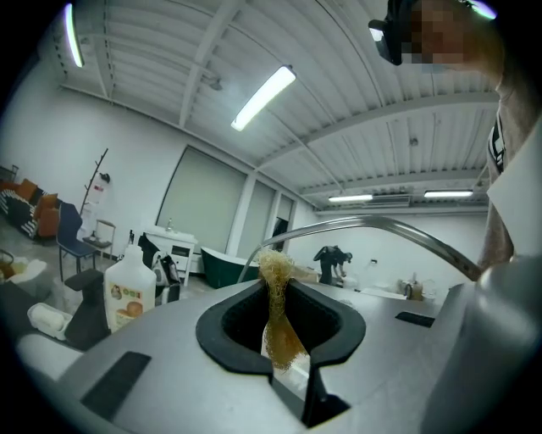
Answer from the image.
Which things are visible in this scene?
Visible are a gripper, a yellowish fibrous item, a white bottle, a curved metal bar, chairs, a coat stand, a dark green tub, windows, ceiling lights and people.
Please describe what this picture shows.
The picture shows a wide-angle view from a gripper holding a yellowish, fibrous item in a bright room with white walls, a ribbed ceiling and people present.
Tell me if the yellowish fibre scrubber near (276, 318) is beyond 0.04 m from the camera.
Yes
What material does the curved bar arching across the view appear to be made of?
The curved bar appears to be made of shiny metal.
